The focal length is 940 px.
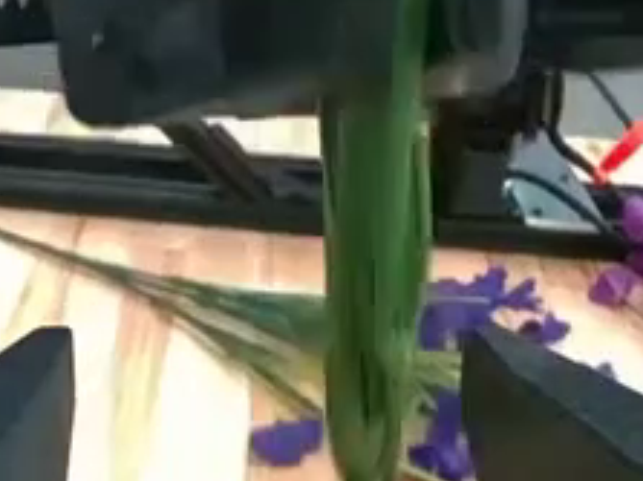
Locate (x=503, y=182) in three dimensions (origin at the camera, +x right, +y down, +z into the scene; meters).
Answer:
(0.112, -0.037, 0.611)

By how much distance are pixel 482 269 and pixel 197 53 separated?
48.2cm

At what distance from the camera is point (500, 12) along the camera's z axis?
9.8cm

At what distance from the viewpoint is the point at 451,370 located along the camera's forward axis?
477 millimetres

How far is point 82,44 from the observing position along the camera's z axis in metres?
0.141

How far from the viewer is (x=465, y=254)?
1.975ft

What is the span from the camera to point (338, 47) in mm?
96

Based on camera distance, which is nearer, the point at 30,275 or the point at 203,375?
the point at 203,375

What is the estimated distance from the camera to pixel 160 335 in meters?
0.502

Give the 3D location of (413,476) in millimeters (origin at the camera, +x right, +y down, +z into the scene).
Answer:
(39, 105, 430)

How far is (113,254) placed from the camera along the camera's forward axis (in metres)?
0.562

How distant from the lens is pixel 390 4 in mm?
94

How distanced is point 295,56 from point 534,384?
0.042 m

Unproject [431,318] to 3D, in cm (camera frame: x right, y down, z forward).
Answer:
(5.5, 4.0, 49.9)

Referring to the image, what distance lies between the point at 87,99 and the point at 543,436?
0.290 ft

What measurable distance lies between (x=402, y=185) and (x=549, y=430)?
0.034m

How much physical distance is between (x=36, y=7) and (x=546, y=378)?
0.108 meters

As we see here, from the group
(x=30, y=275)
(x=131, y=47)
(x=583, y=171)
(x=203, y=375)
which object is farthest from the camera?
(x=583, y=171)

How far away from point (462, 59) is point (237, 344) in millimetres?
410

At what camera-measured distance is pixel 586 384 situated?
9.3 centimetres

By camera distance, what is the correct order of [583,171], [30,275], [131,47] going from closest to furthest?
[131,47], [30,275], [583,171]

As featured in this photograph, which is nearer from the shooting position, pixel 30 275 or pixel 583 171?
pixel 30 275
